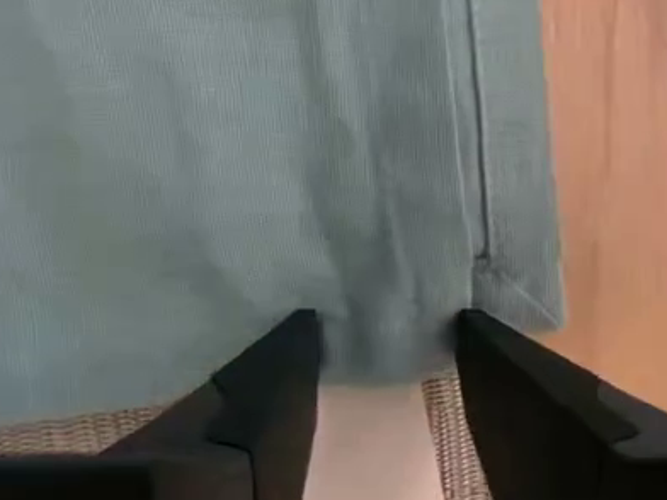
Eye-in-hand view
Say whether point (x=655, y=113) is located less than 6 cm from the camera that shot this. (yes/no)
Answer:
No.
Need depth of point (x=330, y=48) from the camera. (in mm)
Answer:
Close to 105 mm.
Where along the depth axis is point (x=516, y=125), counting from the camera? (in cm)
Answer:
It's 11 cm away.
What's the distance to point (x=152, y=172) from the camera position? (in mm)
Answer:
Somewhere near 105 mm.
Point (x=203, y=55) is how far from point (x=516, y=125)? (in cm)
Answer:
approx 6 cm
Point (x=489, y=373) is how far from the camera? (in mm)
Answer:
Somewhere near 87 mm.
